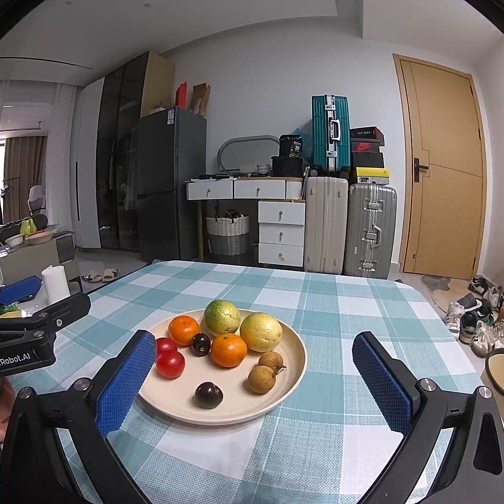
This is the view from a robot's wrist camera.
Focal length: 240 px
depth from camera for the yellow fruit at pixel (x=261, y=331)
around 269 millimetres
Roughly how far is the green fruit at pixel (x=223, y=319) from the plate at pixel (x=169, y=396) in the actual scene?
around 121 millimetres
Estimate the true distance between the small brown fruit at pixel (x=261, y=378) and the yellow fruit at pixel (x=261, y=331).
around 64 millimetres
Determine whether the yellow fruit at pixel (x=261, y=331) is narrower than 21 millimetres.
no
